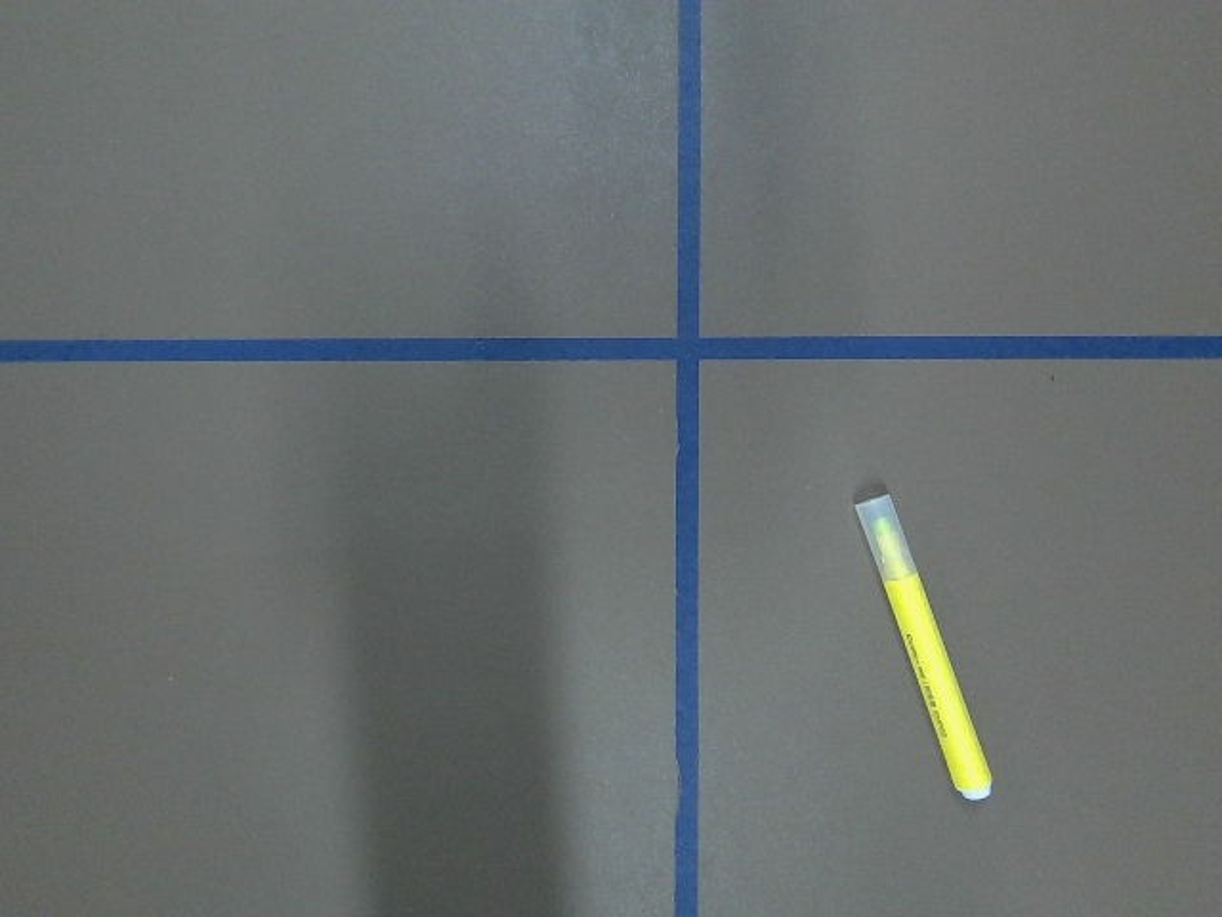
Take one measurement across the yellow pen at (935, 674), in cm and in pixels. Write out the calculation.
True span ≈ 13.5 cm
Edges: (872, 496), (979, 798)
Span in the image = √((979 − 872)² + (798 − 496)²) = 320 px
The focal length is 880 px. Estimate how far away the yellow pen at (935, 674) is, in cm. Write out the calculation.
Depth = focal length × true span / span in the image = 880 × 13.5 / 320 = 37.1 cm
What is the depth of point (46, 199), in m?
0.41
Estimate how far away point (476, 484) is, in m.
0.40
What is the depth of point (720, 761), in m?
0.39
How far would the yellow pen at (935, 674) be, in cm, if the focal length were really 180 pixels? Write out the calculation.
Depth = focal length × true span / span in the image = 180 × 13.5 / 320 = 7.6 cm
